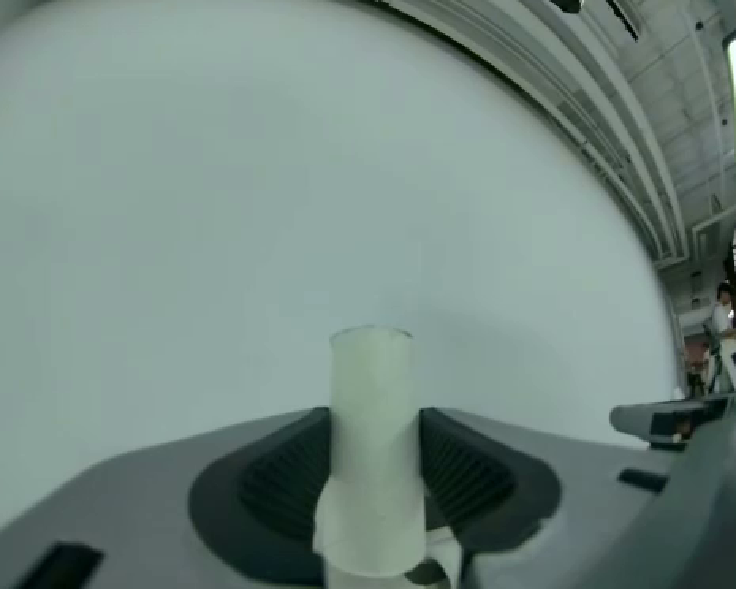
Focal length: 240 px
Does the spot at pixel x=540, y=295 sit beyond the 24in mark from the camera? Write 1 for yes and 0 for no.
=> 0
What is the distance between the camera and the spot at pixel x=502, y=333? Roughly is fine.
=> 12in
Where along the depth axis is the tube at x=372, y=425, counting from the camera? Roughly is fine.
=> 4in
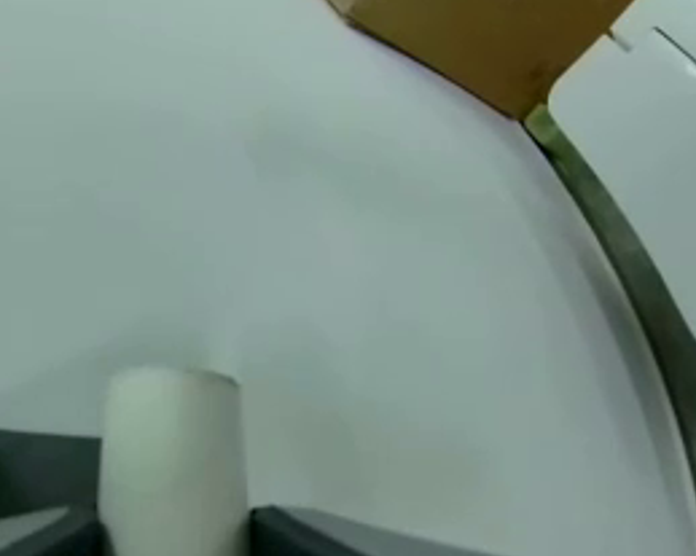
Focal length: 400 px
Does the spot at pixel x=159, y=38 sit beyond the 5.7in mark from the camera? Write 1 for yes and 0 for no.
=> 1
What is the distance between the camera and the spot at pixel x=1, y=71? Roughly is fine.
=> 9in
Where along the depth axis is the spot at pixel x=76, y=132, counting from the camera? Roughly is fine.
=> 9in
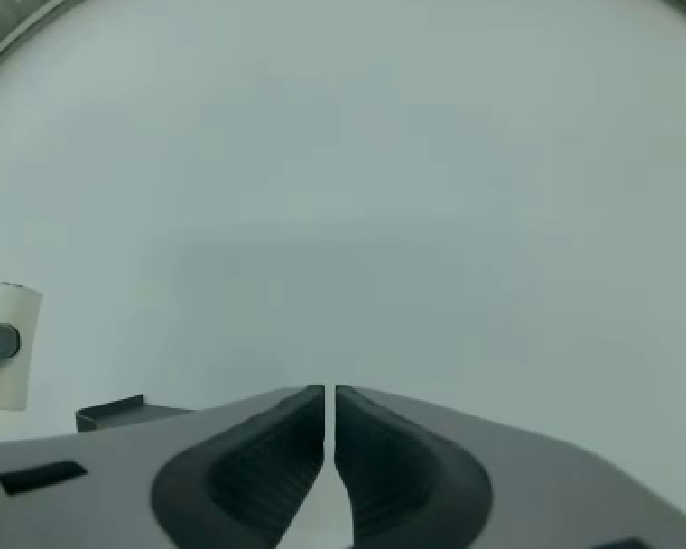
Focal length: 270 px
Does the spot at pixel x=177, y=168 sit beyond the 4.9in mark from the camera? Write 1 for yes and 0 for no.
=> 1
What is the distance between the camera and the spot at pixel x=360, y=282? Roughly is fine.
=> 10in
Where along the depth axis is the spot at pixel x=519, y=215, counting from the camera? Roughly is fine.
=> 10in
